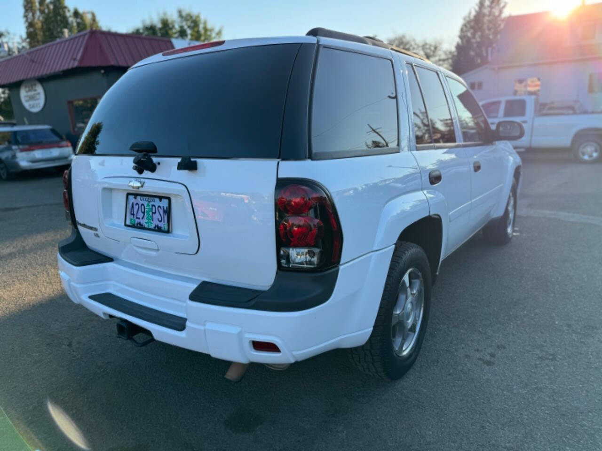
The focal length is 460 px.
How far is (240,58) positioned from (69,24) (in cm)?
4256

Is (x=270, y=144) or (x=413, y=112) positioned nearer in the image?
(x=270, y=144)

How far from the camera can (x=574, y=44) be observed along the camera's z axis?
79.3 ft

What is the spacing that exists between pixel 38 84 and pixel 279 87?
19196mm

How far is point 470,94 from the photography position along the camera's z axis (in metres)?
4.46

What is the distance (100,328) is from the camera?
3.50 meters

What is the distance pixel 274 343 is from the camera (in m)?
1.97

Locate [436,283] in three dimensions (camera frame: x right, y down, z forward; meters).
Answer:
(1.29, 0.55, 4.34)

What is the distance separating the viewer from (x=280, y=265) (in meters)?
2.03

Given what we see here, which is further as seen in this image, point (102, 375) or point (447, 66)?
point (447, 66)

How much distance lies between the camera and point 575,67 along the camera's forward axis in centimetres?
2375

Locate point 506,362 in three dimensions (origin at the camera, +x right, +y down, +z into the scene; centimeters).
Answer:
(134, 89, 296)

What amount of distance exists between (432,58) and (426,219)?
177 ft

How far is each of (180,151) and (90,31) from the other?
14709 millimetres

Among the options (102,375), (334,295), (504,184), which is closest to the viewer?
(334,295)

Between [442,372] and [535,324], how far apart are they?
3.60 ft

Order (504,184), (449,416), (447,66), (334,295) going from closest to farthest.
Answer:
(334,295) → (449,416) → (504,184) → (447,66)

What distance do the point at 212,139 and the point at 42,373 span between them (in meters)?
1.97

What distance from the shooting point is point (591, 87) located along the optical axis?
23672 millimetres

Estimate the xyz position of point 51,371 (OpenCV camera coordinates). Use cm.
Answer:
(-161, 95, 294)

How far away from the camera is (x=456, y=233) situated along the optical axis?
3.57 metres

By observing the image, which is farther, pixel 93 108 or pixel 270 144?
pixel 93 108

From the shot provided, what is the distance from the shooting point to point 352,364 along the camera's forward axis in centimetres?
273
